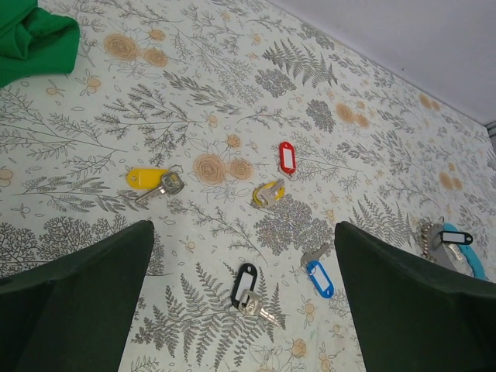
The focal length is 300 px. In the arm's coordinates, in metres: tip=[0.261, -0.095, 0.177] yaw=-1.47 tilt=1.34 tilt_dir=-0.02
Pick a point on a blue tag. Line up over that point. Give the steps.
Blue tag: at (319, 277)
Where the gripper would land: (164, 275)
Offset right in the picture ≈ 0.184 m
Offset up in the picture ≈ 0.011 m
Picture right, in the arm's axes = (cos(yaw), sin(yaw)) = (cos(-1.47), sin(-1.47)) = (0.101, -0.995)
Picture up, in the arm's axes = (-sin(yaw), cos(yaw)) = (0.995, 0.101)
Move = offset right × picture right + offset up × picture up = 0.184 × (0.101, -0.995) + 0.011 × (0.995, 0.101) = (0.030, -0.182) m
Target = tip + move = (0.261, -0.095) + (0.030, -0.182) = (0.291, -0.277) m
Distance to move = √(0.030² + (-0.182)²) = 0.184 m
Lined up before the move (within 0.02 m)? 0.184 ≥ 0.02, so no
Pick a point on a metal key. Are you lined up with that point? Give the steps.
Metal key: at (266, 195)
Where the gripper would land: (164, 275)
Offset right in the picture ≈ 0.111 m
Offset up in the picture ≈ 0.103 m
Picture right, in the arm's axes = (cos(yaw), sin(yaw)) = (cos(-1.47), sin(-1.47)) = (0.101, -0.995)
Picture up, in the arm's axes = (-sin(yaw), cos(yaw)) = (0.995, 0.101)
Move = offset right × picture right + offset up × picture up = 0.111 × (0.101, -0.995) + 0.103 × (0.995, 0.101) = (0.114, -0.100) m
Target = tip + move = (0.261, -0.095) + (0.114, -0.100) = (0.375, -0.195) m
Distance to move = √(0.114² + (-0.100)²) = 0.152 m
Lined up (within 0.02 m)? 0.152 ≥ 0.02, so no
